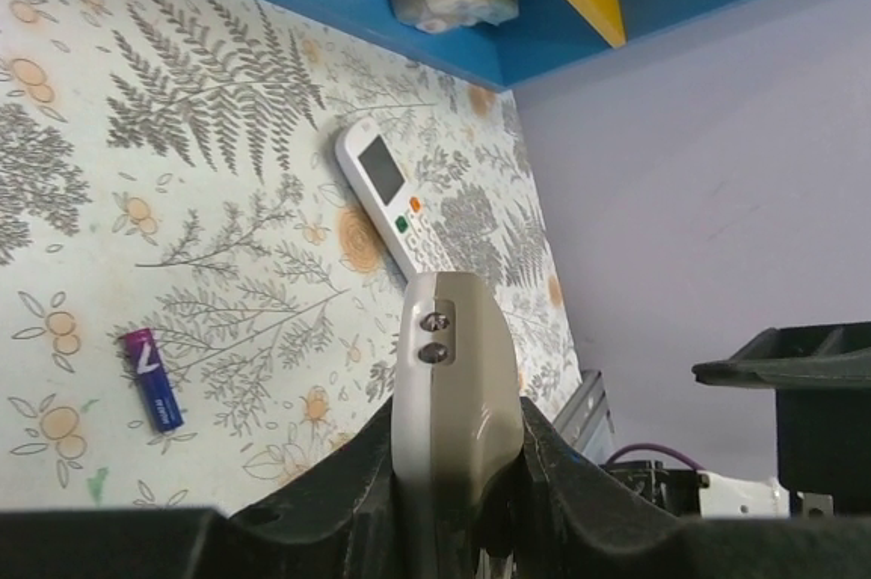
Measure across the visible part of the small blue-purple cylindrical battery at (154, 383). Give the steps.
Physical span ~ 4.2 cm
Endpoints: (135, 330), (170, 428)
Span in the image = sqrt((170 - 135)**2 + (428 - 330)**2) = 104 px
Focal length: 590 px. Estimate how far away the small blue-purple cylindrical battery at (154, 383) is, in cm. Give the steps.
Distance = focal length * physical span / span in the image = 590 * 4.2 / 104 = 23.8 cm
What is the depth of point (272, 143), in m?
0.329
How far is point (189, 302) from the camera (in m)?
0.267
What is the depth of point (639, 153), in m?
0.697
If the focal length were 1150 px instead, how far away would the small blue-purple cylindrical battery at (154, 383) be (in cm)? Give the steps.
Distance = focal length * physical span / span in the image = 1150 * 4.2 / 104 = 46.4 cm
